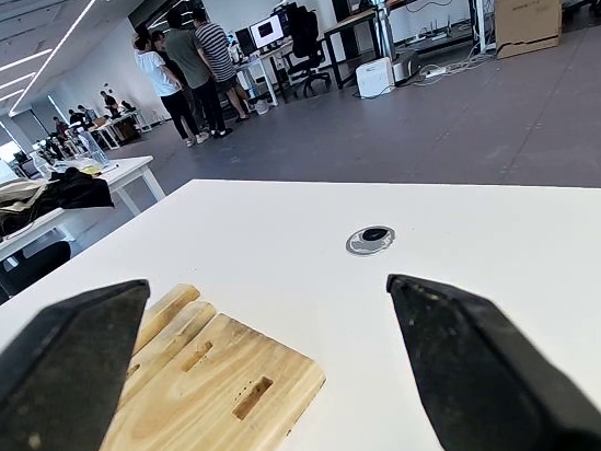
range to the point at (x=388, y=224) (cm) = 40
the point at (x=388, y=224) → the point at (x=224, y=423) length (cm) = 28
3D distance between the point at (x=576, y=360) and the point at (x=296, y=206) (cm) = 39
